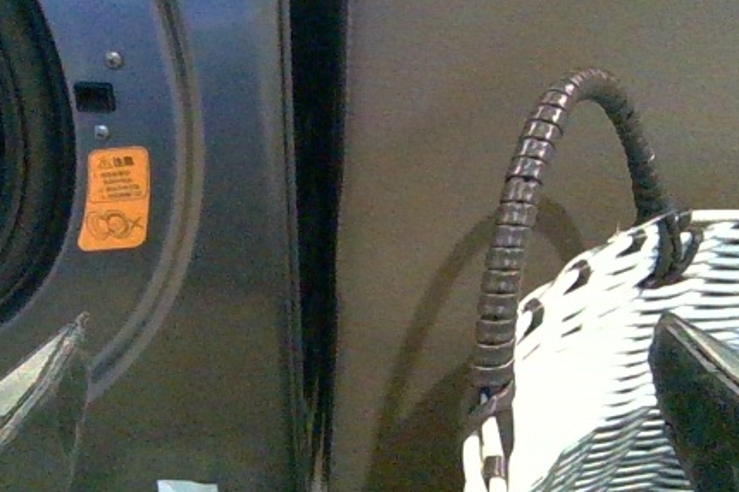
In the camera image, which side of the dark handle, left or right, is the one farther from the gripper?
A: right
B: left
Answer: A
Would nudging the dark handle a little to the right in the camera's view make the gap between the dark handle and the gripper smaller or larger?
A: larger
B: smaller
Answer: A
